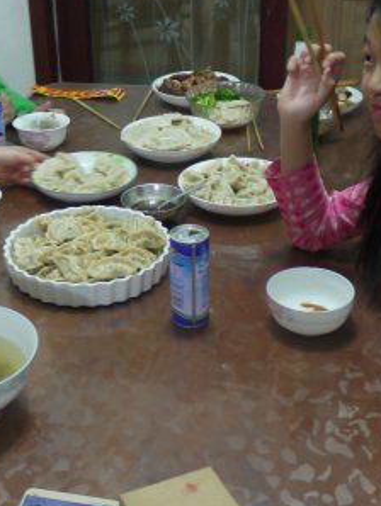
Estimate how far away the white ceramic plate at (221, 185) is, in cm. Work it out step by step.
Edges: (177, 185), (269, 185)
Actual span ≈ 17.1 cm
Span in the image = 269 − 177 = 92 px
Focal length ≈ 740 px
Depth = focal length × actual span ÷ span in the image = 740 × 17.1 ÷ 92 = 137.5 cm
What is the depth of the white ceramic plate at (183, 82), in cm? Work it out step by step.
Edges: (154, 96), (237, 77)
Actual span ≈ 24.3 cm
Span in the image = √((237 − 154)² + (96 − 77)²) = 85 px
Depth = focal length × actual span ÷ span in the image = 740 × 24.3 ÷ 85 = 211.6 cm
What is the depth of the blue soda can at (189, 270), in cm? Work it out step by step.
Edges: (189, 223), (189, 329)
Actual span ≈ 14.8 cm
Span in the image = 329 − 223 = 106 px
Depth = focal length × actual span ÷ span in the image = 740 × 14.8 ÷ 106 = 103.3 cm
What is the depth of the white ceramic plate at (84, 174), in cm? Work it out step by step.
Edges: (31, 177), (136, 177)
Actual span ≈ 21.8 cm
Span in the image = 136 − 31 = 105 px
Depth = focal length × actual span ÷ span in the image = 740 × 21.8 ÷ 105 = 153.6 cm
